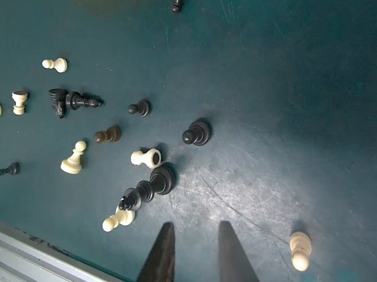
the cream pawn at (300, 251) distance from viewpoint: 6.5 inches
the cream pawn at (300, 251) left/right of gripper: Right
